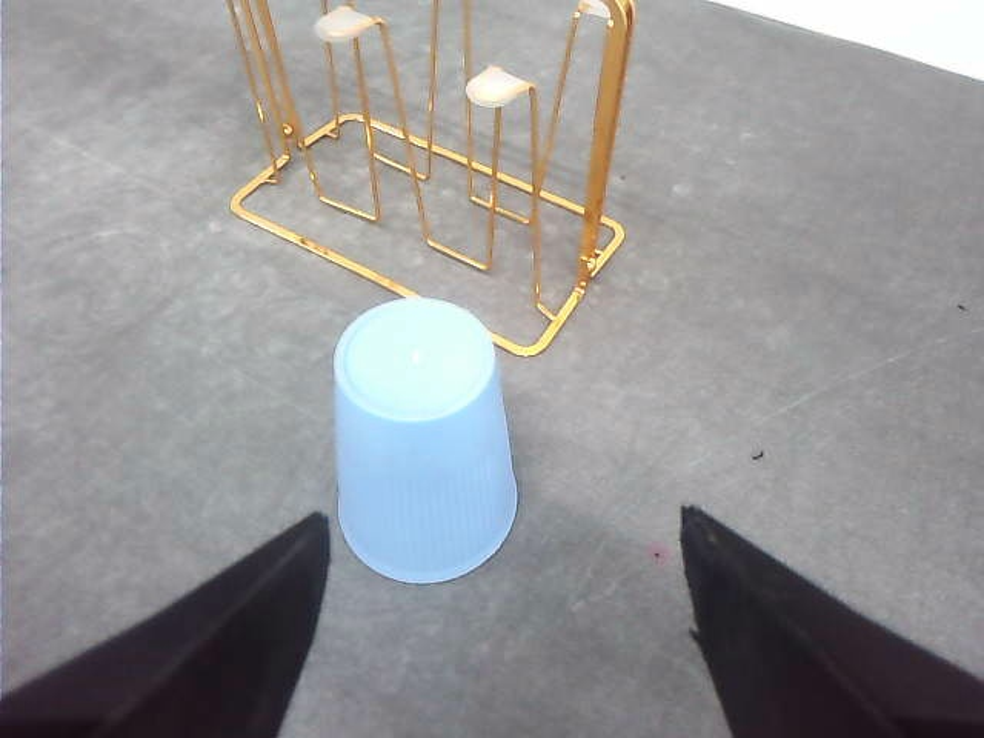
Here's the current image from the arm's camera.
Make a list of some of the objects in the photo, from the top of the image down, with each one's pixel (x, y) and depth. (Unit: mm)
gold wire cup rack: [340, 29], 306 mm
light blue plastic cup: [428, 485], 252 mm

